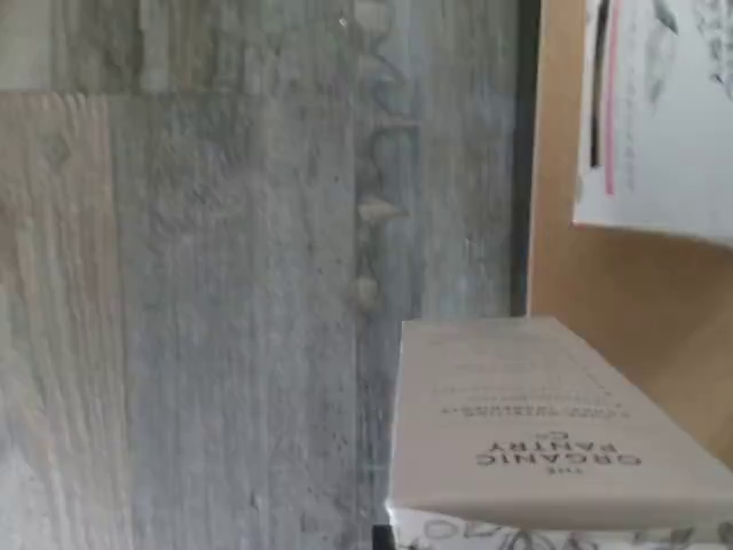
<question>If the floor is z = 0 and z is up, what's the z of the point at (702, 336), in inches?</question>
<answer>Relative to the floor, the height of the point at (702, 336) is 2.9 inches.</answer>
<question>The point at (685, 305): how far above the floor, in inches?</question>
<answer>Measured up from the floor, the point at (685, 305) is at 2.8 inches.</answer>
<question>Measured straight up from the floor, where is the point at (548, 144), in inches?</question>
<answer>Measured up from the floor, the point at (548, 144) is at 2.7 inches.</answer>
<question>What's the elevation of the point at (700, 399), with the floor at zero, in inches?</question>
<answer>Relative to the floor, the height of the point at (700, 399) is 2.9 inches.</answer>
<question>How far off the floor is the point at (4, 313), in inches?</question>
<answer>The point at (4, 313) is 0.0 inches above the floor.</answer>
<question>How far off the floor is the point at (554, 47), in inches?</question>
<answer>Relative to the floor, the height of the point at (554, 47) is 2.7 inches.</answer>
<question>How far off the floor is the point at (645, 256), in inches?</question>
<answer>The point at (645, 256) is 2.8 inches above the floor.</answer>
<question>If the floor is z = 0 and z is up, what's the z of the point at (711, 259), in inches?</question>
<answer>Relative to the floor, the height of the point at (711, 259) is 2.8 inches.</answer>
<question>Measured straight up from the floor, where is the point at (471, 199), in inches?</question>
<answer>The point at (471, 199) is 0.0 inches above the floor.</answer>
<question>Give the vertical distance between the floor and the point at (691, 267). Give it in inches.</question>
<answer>Measured up from the floor, the point at (691, 267) is at 2.8 inches.</answer>
